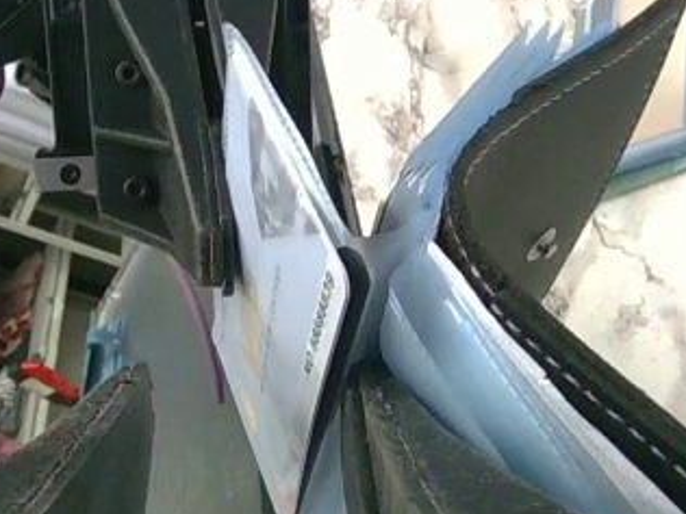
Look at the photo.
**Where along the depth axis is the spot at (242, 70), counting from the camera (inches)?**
5.8 in

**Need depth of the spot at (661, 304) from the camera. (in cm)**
32.5 cm

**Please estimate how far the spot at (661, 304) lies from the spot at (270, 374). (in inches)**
8.3 in

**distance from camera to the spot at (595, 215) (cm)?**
37.1 cm

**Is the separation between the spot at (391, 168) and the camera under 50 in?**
yes

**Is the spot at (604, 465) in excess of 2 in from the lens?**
yes

